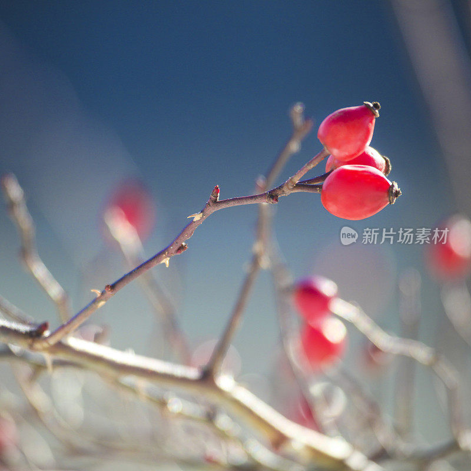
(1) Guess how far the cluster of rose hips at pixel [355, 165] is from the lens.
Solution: 6.6 in.
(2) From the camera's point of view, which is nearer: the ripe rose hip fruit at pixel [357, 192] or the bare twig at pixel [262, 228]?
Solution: The ripe rose hip fruit.
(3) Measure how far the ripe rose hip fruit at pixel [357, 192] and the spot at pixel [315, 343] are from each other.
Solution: 5.3 in.
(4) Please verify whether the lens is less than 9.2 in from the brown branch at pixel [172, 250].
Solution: Yep.
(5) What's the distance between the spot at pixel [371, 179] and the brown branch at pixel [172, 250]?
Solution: 2.0 in.
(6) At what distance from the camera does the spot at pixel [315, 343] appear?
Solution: 11.2 in.
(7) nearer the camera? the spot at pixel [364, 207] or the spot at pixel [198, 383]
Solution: The spot at pixel [364, 207].
